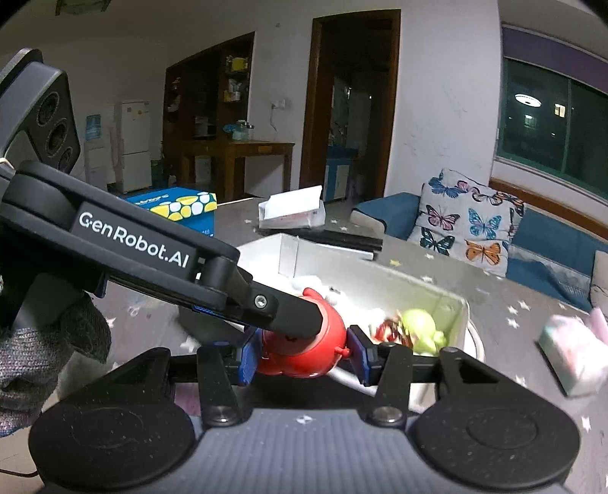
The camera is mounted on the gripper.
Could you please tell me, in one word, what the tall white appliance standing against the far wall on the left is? Refrigerator
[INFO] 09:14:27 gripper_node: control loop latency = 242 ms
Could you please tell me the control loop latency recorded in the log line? 242 ms
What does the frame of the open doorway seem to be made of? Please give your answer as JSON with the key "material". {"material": "wood"}
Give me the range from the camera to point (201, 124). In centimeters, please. 371.5 cm
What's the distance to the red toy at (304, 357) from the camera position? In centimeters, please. 12.6 cm
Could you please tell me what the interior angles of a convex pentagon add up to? The interior angles of a convex pentagon add up to 540 degrees.
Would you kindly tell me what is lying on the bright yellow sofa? The sofa is blue; a cushion.
